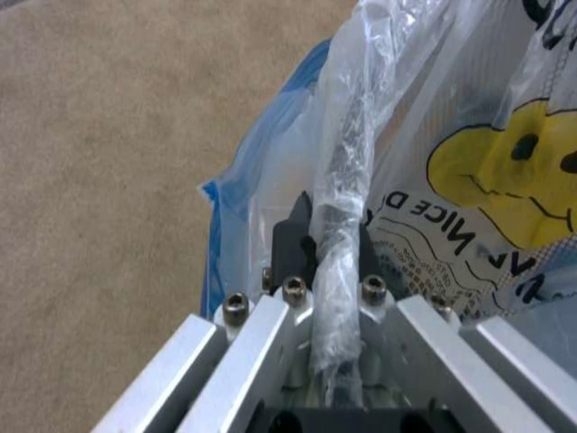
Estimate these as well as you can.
(1) Distance of the point at 26,139 from the lens?
a: 0.272 m b: 0.459 m c: 0.776 m d: 1.310 m
Solution: b: 0.459 m
(2) Is the point at 339,130 in excess of 0.2 m from the lens?
a: No b: Yes
Solution: a: No
(3) Identify whichever of the point at 570,77 and the point at 270,308 lies farther from the camera.
a: the point at 270,308 b: the point at 570,77
Solution: b: the point at 570,77
(4) In this photo, does the point at 300,18 lie less than 1.8 m from the point the shot was taken from?
a: No b: Yes
Solution: b: Yes
